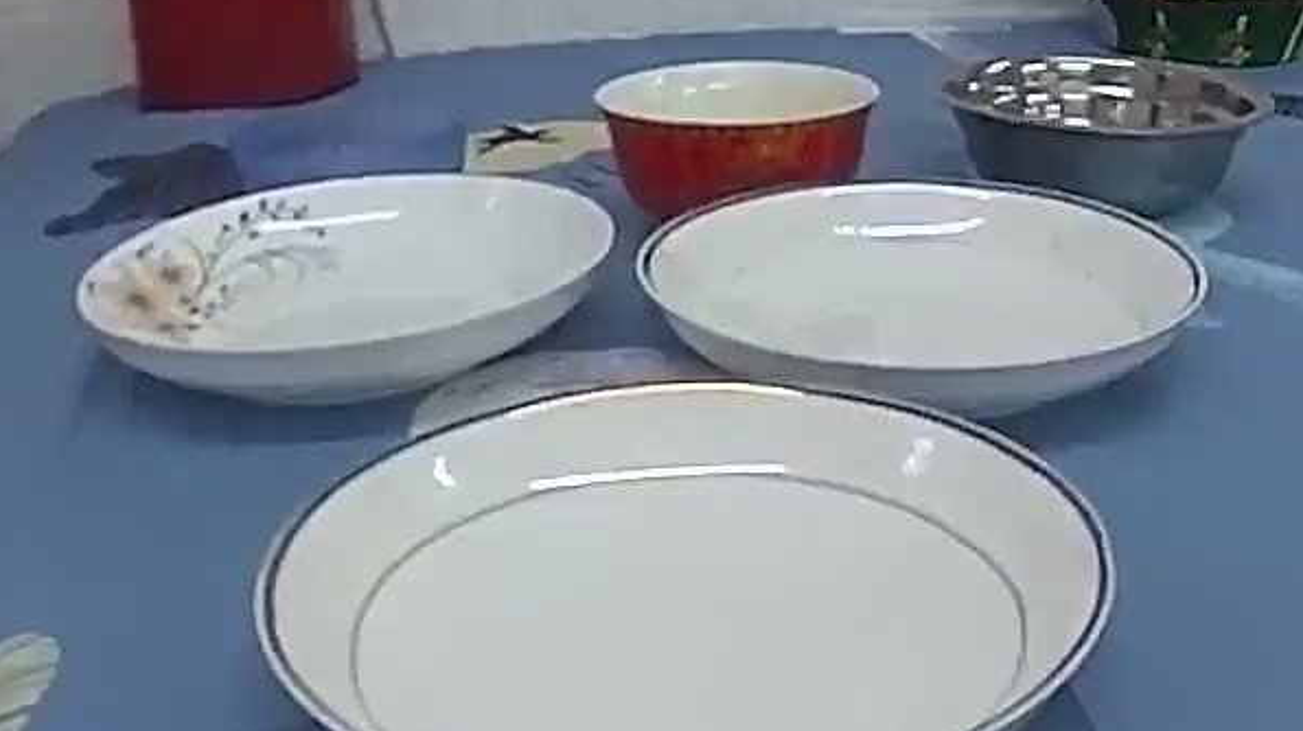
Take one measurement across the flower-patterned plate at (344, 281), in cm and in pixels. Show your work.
Real size ~ 17.4 cm
Opposite edges: (87, 327), (611, 252)
Apparent size = sqrt((611 - 87)**2 + (327 - 252)**2) = 529 px
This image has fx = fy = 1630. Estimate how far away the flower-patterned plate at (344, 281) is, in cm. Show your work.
Depth = focal length * real size / apparent size = 1630 * 17.4 / 529 = 53.6 cm
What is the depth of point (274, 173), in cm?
75.8
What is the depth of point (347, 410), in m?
0.490
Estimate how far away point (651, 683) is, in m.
0.337
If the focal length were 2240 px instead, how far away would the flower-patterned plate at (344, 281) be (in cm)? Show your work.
Depth = focal length * real size / apparent size = 2240 * 17.4 / 529 = 73.7 cm
